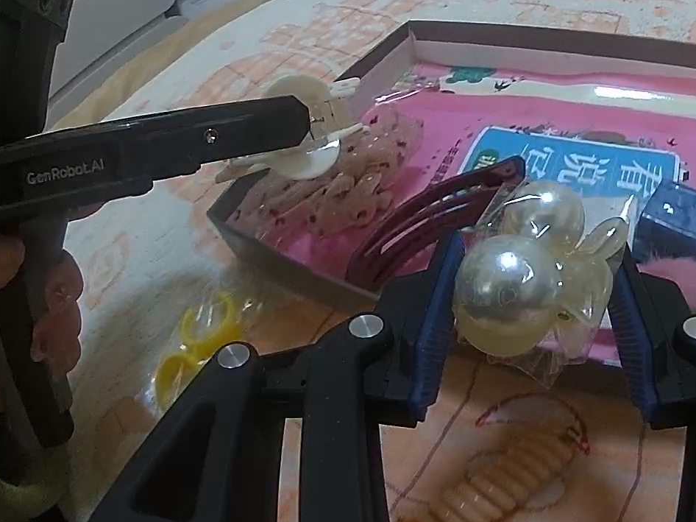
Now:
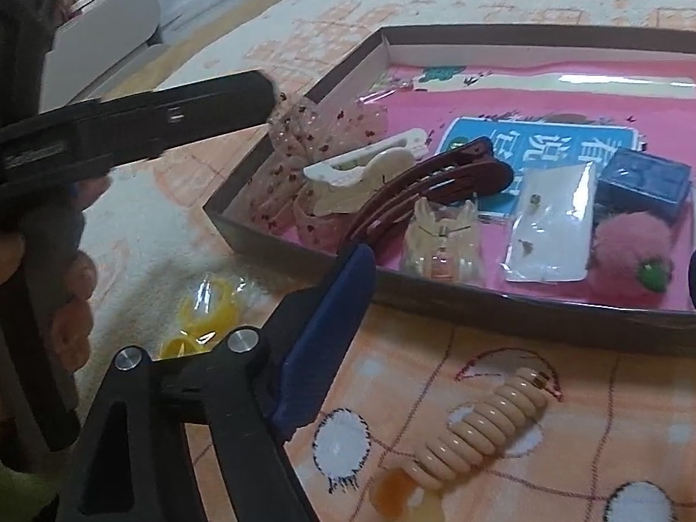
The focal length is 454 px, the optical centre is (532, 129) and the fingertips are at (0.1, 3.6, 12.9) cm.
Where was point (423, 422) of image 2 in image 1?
[440, 469]
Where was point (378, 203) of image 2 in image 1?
[397, 220]
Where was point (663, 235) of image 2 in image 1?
out of view
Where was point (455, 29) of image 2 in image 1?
[485, 28]
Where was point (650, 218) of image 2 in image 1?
[695, 264]
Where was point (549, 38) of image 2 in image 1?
[587, 46]
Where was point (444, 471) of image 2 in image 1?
out of view
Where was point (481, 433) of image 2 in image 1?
[502, 484]
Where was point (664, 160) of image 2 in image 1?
out of view
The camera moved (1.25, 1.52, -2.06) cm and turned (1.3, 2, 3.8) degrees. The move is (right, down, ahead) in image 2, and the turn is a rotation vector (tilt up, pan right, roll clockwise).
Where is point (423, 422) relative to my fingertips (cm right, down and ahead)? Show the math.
Match in image 1: (440, 469)
Lens distortion: too large to triangulate
Depth ~ 14.6 cm
Right of the camera ~ -4.2 cm
Down from the camera ~ 11.4 cm
Offset = (right, down, depth) - fingertips = (-4.2, 11.4, 14.6) - (0.1, 3.6, 12.9) = (-4.3, 7.8, 1.7) cm
If I closed now, would that point be between the fingertips? no
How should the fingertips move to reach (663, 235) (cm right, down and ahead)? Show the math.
Match in image 1: out of view, so can't triangulate
Depth ~ 17.8 cm
Right of the camera ~ 5.4 cm
Down from the camera ~ 4.3 cm
Offset = (right, down, depth) - fingertips = (5.4, 4.3, 17.8) - (0.1, 3.6, 12.9) = (5.3, 0.7, 4.9) cm
If I closed now, would that point be between the fingertips? no
